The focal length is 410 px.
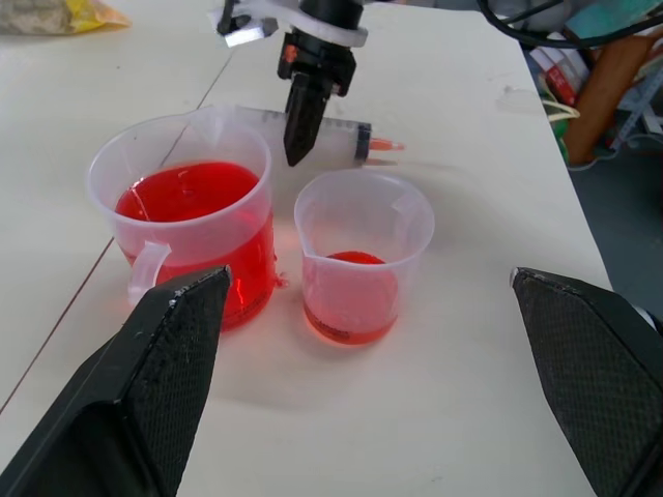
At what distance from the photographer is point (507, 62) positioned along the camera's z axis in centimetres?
52.7

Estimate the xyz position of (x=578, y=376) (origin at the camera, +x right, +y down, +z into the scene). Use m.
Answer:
(0.046, 0.023, 0.075)

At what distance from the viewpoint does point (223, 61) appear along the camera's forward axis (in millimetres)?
476

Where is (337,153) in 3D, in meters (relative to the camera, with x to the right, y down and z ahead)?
(0.005, -0.085, 0.352)

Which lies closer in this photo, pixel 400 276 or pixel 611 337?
pixel 611 337

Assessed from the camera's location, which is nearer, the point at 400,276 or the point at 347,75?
the point at 400,276

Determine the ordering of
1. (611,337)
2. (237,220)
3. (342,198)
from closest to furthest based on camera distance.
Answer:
(611,337), (237,220), (342,198)

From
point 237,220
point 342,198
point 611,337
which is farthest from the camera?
point 342,198

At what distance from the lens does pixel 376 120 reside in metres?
0.415

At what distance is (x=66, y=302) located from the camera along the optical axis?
261 millimetres

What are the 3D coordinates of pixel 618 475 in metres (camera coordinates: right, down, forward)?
(0.046, 0.036, 0.065)

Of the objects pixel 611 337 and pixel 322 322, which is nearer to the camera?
pixel 611 337

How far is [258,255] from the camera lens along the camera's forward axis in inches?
8.95

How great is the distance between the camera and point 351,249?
0.270m

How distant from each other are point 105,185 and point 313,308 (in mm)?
129

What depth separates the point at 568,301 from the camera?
3.07 inches

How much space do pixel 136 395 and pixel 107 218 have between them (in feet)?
0.495

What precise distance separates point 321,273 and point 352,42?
6.62 inches

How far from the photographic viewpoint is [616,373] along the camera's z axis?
0.065 m

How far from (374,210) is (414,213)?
0.027 metres

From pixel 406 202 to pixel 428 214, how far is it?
0.019 m

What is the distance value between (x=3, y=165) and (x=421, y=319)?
361mm

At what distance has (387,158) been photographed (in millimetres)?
375
